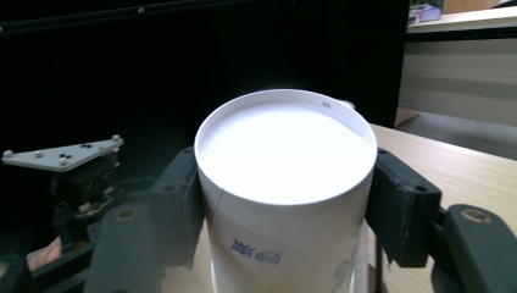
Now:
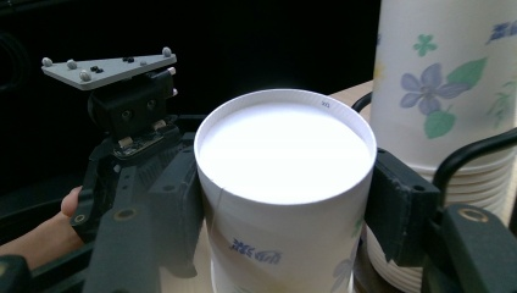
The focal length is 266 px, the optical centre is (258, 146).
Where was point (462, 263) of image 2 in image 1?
on the gripper
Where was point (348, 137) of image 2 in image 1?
moved
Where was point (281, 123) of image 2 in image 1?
moved
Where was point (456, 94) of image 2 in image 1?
hidden
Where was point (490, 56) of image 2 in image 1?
hidden
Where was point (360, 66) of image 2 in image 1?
hidden
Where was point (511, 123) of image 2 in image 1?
hidden
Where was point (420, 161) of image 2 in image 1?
hidden
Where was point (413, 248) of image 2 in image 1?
on the gripper
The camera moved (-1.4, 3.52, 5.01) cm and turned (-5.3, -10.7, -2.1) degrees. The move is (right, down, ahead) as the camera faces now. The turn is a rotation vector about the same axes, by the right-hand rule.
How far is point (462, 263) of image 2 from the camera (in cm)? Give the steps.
In image 1: it moves with the camera, so can't triangulate
Depth by eye ≈ 5.6 cm
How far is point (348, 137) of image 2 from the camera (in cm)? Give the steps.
In image 1: it moved, so can't triangulate
Depth by eye ≈ 8.6 cm
